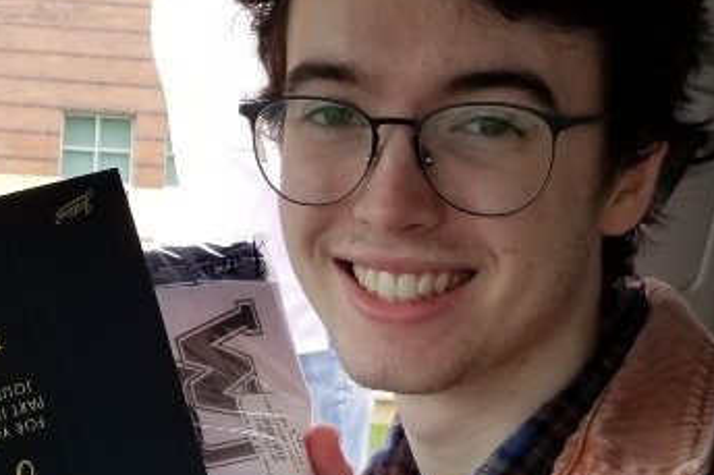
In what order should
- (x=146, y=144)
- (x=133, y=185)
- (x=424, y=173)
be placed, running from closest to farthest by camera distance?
(x=424, y=173), (x=133, y=185), (x=146, y=144)

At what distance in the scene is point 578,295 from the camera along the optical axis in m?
1.53

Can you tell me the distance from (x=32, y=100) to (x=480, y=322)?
9.23ft

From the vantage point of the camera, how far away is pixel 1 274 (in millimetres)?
1357

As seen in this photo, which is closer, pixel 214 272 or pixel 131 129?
pixel 214 272

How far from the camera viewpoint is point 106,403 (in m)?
1.35

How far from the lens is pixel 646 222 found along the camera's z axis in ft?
5.49

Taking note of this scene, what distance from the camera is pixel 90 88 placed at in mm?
4011

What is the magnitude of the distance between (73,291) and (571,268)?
0.41m

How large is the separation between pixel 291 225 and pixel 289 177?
0.04 meters

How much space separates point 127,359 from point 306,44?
33cm

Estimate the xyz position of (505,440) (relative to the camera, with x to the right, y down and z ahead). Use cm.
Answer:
(12, 16, 150)

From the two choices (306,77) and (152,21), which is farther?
(152,21)

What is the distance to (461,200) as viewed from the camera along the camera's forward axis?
1458 millimetres

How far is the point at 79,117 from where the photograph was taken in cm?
376

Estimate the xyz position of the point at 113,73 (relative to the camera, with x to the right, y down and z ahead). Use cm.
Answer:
(-52, -35, 399)

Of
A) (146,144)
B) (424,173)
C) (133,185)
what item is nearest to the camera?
(424,173)

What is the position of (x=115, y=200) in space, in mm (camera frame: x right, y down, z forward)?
(-182, -28, 1393)

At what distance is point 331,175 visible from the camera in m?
1.50

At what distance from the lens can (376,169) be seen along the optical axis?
1.46 m

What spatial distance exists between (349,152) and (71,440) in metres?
0.33

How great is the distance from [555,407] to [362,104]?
0.95ft
